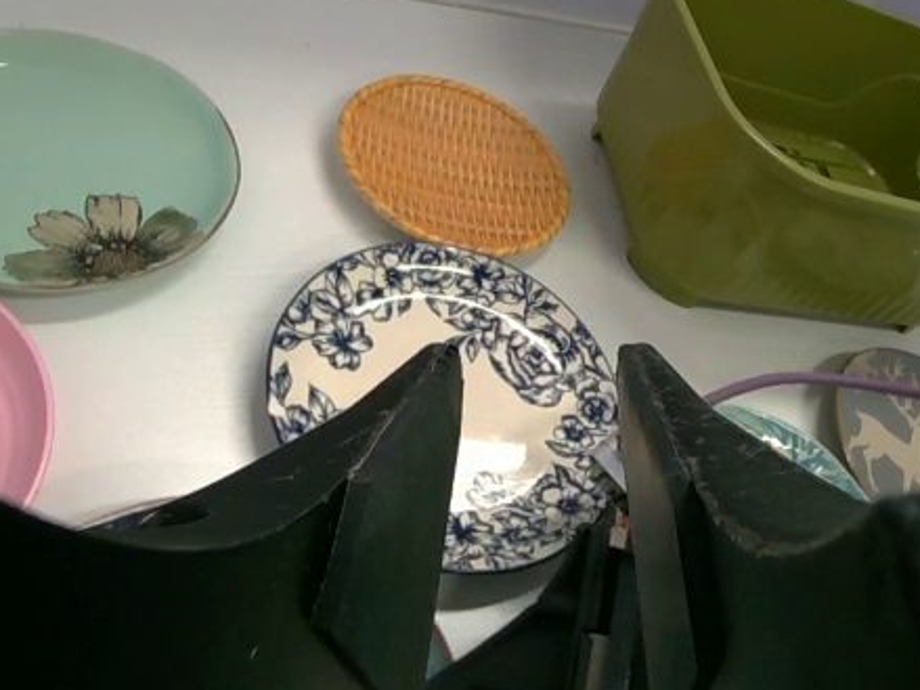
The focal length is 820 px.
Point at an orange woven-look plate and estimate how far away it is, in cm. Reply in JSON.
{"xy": [451, 166], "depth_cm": 59.6}
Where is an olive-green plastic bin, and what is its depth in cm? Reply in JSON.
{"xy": [893, 202], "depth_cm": 51.7}
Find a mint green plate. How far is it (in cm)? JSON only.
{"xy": [61, 162], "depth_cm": 45.8}
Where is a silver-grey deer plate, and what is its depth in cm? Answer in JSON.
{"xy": [904, 445], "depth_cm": 64.3}
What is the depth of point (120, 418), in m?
0.395
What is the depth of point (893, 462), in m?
0.625
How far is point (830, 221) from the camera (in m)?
0.530
